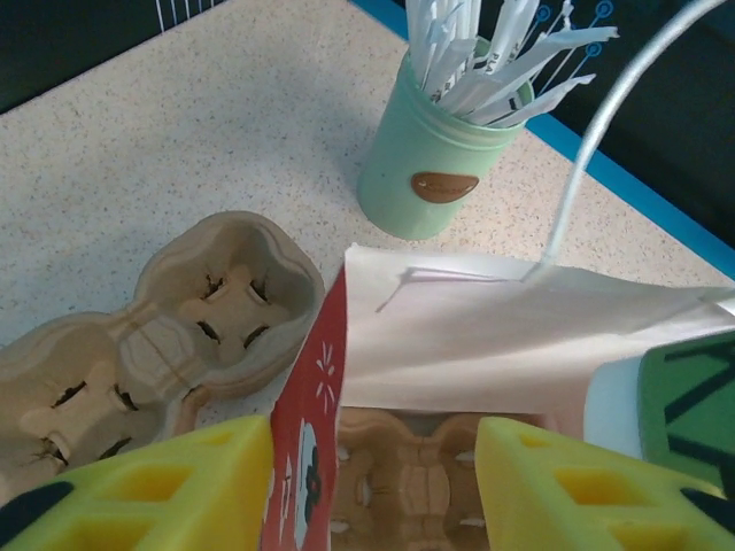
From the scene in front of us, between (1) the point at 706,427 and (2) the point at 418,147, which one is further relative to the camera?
(2) the point at 418,147

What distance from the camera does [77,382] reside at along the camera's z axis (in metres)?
0.274

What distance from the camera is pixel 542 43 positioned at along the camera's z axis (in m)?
0.219

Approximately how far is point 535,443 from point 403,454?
0.261 meters

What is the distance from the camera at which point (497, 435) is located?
0.263 ft

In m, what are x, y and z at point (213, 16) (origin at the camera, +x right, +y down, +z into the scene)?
(-0.179, -0.299, 0.513)

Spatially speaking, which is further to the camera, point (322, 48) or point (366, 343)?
point (322, 48)

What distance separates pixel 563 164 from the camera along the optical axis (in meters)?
0.556

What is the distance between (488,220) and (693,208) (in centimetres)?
30.9

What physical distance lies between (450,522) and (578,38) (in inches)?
12.92

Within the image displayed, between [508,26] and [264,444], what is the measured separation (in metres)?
0.358

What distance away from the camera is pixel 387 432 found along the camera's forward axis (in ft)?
1.048

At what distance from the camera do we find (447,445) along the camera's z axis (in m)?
0.338

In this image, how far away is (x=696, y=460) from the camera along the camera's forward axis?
0.303ft

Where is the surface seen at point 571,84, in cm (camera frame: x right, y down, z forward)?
(13.6, -12.7, 29.6)

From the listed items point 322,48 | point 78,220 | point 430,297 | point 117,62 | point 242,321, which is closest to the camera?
point 430,297

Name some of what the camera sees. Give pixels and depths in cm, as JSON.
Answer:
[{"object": "paper bag", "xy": [517, 333], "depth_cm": 17.5}]

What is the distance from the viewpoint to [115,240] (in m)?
0.372
